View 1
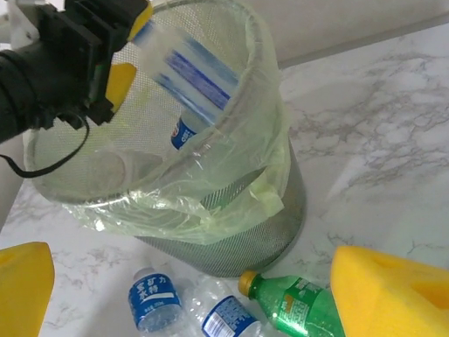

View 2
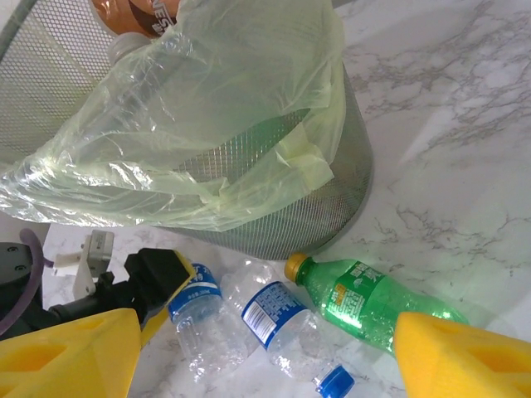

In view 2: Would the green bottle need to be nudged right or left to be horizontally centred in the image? Left
